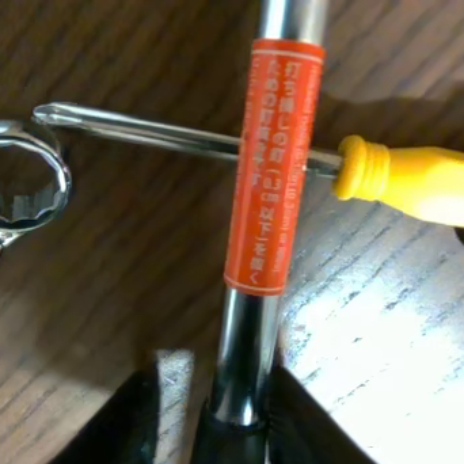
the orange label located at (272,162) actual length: 1.5 inches.
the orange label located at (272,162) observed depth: 2.5 inches.
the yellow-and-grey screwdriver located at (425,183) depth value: 2.6 inches.
